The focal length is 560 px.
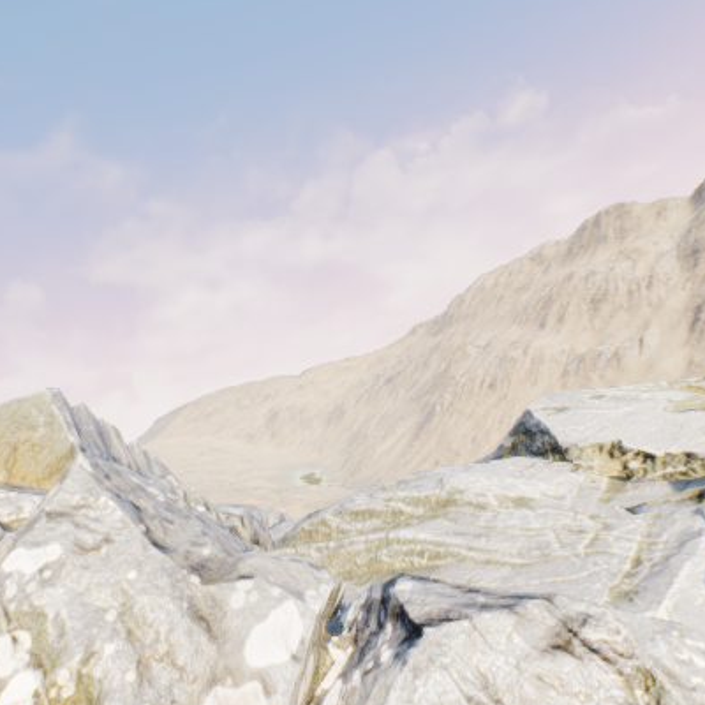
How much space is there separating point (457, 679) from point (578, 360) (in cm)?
7008

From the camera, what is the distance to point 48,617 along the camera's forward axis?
622 centimetres

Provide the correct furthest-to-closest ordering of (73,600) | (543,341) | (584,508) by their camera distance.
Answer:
1. (543,341)
2. (584,508)
3. (73,600)

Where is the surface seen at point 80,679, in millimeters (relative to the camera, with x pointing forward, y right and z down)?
(5733, -2846, 3390)

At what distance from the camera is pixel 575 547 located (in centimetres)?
1123

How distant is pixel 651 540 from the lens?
426 inches

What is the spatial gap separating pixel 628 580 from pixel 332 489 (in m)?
63.1

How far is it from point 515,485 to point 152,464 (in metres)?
17.4

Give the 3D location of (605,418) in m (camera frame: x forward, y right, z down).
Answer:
(15.59, 6.52, 1.72)

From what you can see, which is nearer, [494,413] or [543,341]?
[494,413]

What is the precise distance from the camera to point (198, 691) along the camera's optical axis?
221 inches

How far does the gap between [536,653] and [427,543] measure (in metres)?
7.34

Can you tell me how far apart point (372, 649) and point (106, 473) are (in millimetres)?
5012

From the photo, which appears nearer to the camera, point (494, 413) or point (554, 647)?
point (554, 647)

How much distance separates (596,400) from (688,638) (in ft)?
37.0

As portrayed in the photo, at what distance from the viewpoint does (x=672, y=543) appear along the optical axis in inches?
411

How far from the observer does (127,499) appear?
8.49 metres

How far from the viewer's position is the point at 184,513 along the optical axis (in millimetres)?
9033

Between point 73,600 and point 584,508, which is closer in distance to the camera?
point 73,600

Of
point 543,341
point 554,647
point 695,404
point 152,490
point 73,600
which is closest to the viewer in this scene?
point 554,647

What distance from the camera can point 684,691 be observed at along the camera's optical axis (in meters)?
5.44

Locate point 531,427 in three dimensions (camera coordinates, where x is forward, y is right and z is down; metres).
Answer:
(17.35, 5.16, 2.20)

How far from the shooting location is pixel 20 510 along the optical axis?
1094cm
